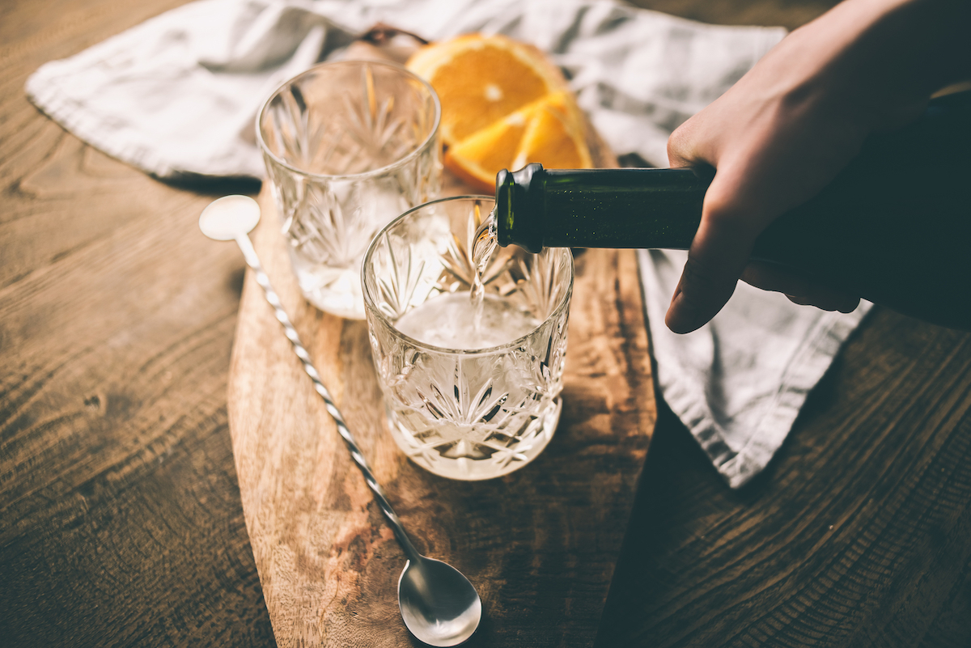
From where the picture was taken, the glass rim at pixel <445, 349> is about 28.7 centimeters away.
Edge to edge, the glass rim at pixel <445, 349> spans 7.9 centimeters.
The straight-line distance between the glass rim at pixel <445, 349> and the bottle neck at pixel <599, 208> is 7.8 centimeters.
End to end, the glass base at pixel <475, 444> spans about 6.5 centimeters.
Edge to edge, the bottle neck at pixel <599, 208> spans 2.8 centimeters.
